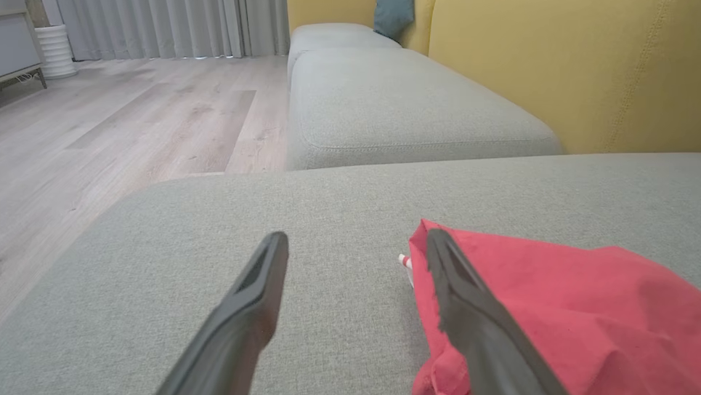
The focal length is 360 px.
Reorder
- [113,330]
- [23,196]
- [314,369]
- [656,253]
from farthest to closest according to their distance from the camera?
[23,196], [656,253], [113,330], [314,369]

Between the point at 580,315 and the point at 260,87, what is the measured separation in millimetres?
2483

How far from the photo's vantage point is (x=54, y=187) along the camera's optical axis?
1217 millimetres

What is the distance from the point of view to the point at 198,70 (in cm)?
291.9

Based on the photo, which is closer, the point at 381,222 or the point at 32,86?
the point at 381,222

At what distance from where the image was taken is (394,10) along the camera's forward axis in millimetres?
1796

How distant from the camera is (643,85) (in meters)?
0.620

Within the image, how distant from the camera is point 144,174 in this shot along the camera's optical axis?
1.307 m

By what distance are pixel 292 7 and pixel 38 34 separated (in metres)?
1.813

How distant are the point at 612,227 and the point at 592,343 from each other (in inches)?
8.96

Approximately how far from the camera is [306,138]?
27.62 inches

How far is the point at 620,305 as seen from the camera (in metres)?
0.199

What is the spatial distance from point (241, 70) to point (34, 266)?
7.851ft

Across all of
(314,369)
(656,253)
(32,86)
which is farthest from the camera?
(32,86)

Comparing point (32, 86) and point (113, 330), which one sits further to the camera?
point (32, 86)

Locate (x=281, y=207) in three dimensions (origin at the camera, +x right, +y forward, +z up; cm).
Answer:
(-7.7, 39.7, -1.1)

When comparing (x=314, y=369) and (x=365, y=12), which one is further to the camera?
(x=365, y=12)

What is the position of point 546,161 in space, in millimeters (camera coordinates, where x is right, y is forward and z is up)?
(287, 516, 53)

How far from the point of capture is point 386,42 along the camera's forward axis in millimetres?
1748

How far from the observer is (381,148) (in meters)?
0.667

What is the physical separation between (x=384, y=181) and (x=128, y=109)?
81.96 inches

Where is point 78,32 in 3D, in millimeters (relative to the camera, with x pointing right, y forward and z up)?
(-2502, 3256, 1523)

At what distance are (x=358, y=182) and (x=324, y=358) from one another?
25.2cm
